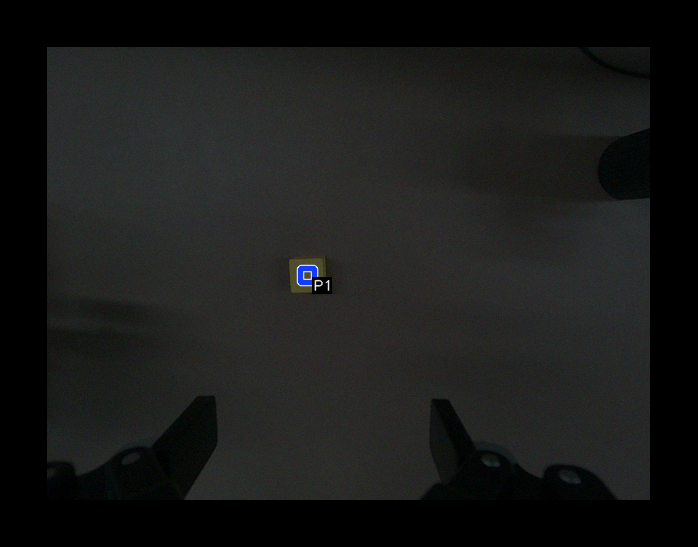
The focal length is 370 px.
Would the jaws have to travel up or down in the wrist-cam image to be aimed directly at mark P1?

up

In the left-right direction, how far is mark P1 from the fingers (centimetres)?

4.9 cm left

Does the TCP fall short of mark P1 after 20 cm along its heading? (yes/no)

yes

